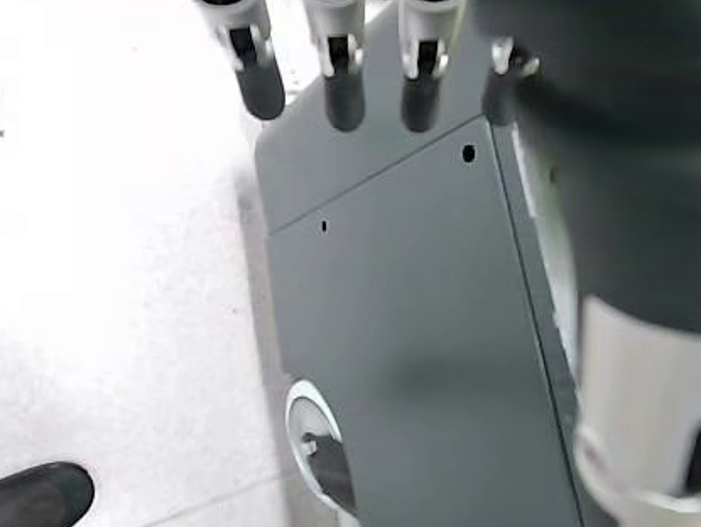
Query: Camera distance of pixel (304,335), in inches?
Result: 20.9 inches
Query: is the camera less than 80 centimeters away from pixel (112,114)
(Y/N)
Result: Y
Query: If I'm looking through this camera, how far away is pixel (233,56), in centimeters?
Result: 14.5 centimeters
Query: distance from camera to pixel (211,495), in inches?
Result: 22.5 inches
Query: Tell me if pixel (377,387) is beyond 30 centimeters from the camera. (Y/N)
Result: Y
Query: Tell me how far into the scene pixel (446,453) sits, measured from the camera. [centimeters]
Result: 35.5 centimeters
